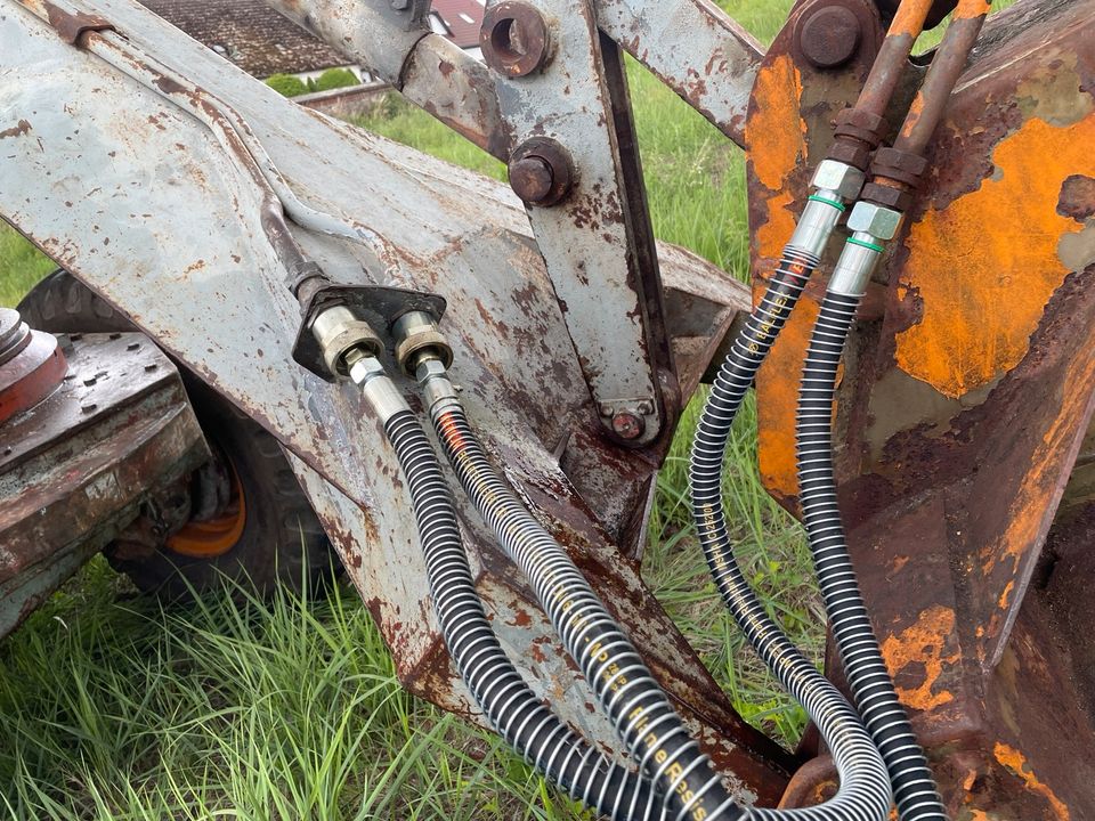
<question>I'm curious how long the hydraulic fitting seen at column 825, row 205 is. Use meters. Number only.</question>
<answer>0.09</answer>
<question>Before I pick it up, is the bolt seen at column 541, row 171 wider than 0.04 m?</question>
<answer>yes</answer>
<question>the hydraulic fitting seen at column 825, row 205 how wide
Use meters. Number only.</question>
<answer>0.03</answer>
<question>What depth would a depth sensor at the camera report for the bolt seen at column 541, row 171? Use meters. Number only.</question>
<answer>1.66</answer>
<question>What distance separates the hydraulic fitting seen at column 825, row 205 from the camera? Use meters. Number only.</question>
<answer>1.37</answer>
